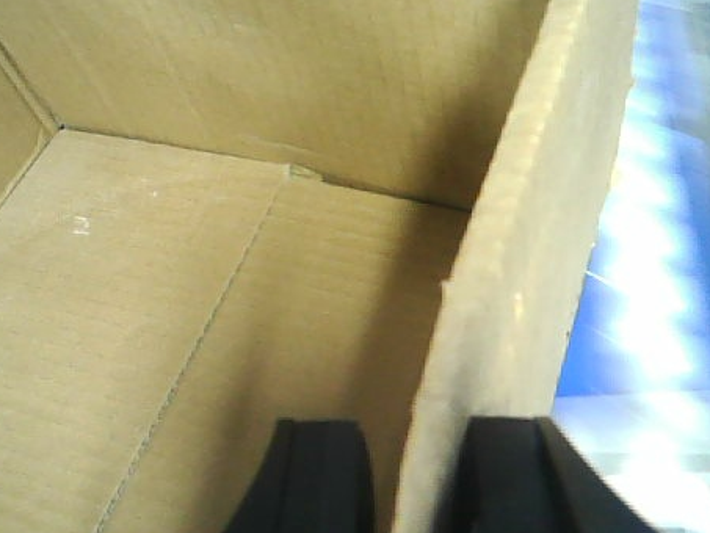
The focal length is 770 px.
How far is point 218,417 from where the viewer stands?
311mm

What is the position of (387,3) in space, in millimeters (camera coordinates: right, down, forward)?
(12, -92, 270)

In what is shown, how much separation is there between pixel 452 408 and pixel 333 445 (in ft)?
0.05

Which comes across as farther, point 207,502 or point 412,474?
point 207,502

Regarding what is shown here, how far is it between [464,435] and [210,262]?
0.27m

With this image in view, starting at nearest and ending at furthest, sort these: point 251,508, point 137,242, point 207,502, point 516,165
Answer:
1. point 251,508
2. point 516,165
3. point 207,502
4. point 137,242

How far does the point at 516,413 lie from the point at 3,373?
0.865ft

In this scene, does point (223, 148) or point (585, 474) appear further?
point (223, 148)

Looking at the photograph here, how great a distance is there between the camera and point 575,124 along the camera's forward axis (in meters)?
0.16

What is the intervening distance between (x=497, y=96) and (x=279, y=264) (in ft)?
0.41

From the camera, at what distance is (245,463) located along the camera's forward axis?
29.6 centimetres

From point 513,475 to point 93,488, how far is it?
25.0 centimetres

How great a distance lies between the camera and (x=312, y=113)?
13.33 inches

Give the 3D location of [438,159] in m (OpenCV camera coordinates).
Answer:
(0.036, -0.046, 0.331)

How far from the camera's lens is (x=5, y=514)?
303mm

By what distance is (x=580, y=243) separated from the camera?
0.27 m

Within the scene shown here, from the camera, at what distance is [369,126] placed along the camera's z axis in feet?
1.08

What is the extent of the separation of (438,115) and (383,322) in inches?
3.48

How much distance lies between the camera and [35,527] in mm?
298

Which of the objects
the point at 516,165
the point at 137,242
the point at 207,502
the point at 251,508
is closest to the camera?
the point at 251,508

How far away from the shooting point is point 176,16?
316 millimetres

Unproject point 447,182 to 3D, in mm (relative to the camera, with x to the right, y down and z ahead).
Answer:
(41, -37, 339)

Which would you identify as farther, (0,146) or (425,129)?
(0,146)
